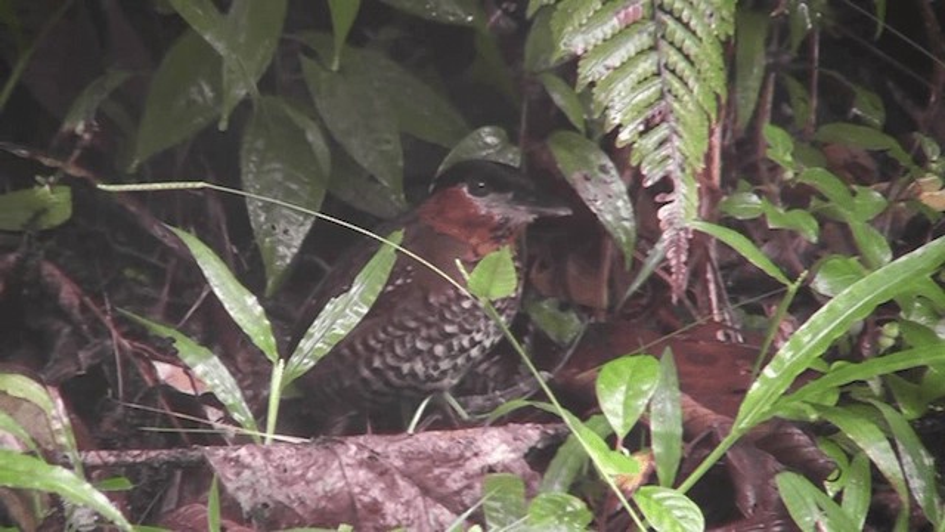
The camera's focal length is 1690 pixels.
The broad green leaf at (281, 181) width? (Unit: centimeters)
Roughly 3.6 centimetres.
The bird width? (Unit: centimeters)
Roughly 7.5 centimetres.
How far does the broad green leaf at (281, 181) extend at its longest? (Unit: centimeters)
Roughly 8.2 centimetres.
